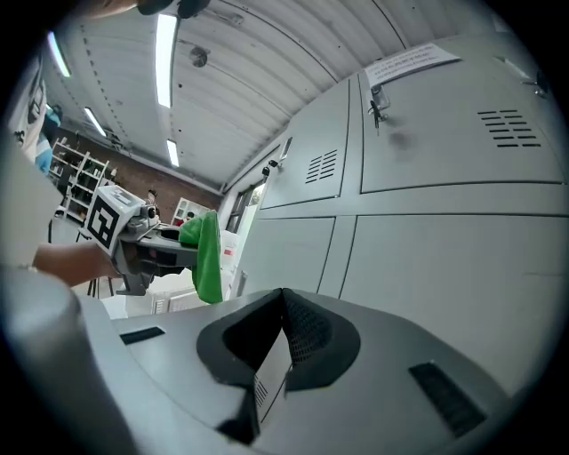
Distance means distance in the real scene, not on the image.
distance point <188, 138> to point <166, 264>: 131.5 in.
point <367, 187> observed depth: 6.0 in.
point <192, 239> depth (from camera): 6.7 in.
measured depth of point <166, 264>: 5.7 in.
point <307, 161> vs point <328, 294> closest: Point <328, 294>.
